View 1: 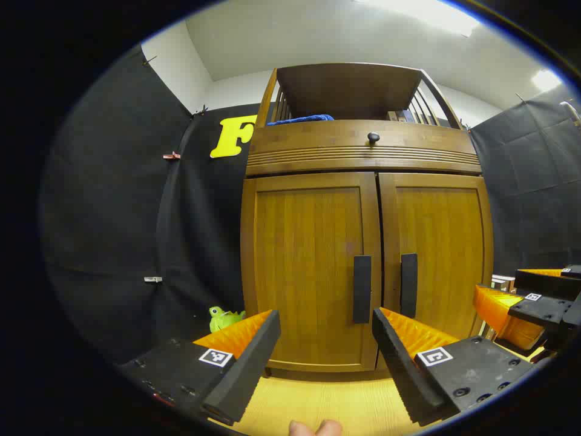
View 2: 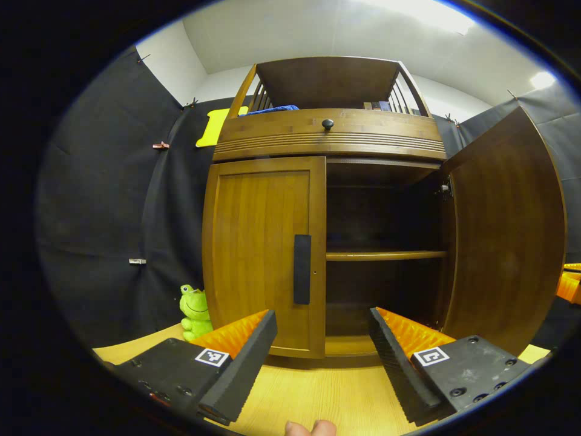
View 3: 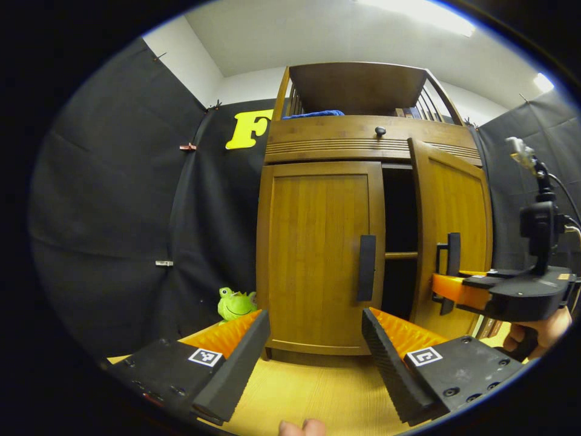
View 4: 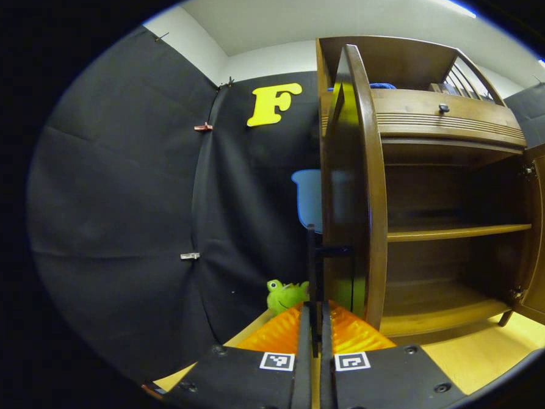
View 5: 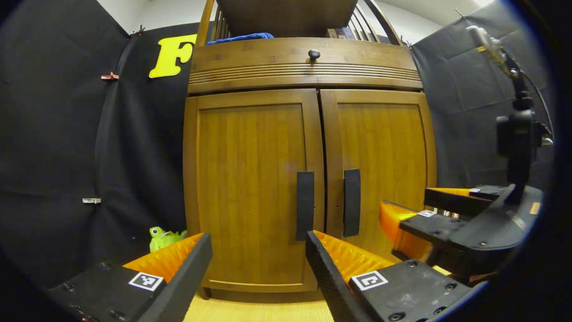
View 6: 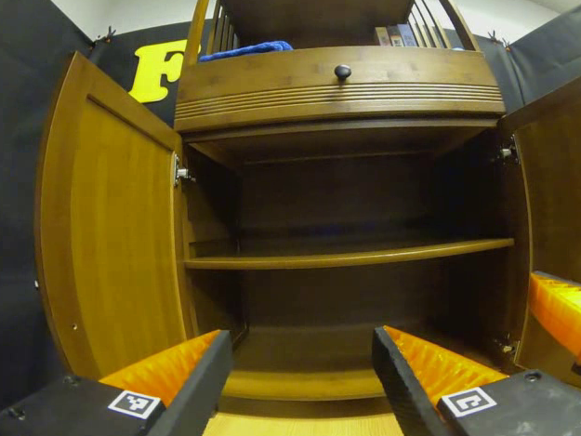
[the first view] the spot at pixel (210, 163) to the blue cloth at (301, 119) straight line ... 68.7 cm
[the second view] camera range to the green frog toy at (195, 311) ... 50.4 cm
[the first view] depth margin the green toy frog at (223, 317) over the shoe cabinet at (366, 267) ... 19.1 cm
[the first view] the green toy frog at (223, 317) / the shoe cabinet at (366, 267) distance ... 46.7 cm
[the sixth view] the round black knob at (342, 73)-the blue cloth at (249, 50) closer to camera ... the round black knob
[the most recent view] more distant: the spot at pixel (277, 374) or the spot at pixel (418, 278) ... the spot at pixel (418, 278)
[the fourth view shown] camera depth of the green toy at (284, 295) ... 49.9 cm
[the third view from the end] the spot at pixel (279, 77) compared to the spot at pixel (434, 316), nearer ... the spot at pixel (434, 316)
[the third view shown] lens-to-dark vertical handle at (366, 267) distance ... 34.0 cm
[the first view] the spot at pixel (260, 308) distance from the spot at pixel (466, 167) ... 60.3 cm
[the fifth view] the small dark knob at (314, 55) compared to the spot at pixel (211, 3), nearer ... the small dark knob at (314, 55)
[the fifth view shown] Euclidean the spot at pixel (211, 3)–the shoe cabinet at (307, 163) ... 68.6 cm
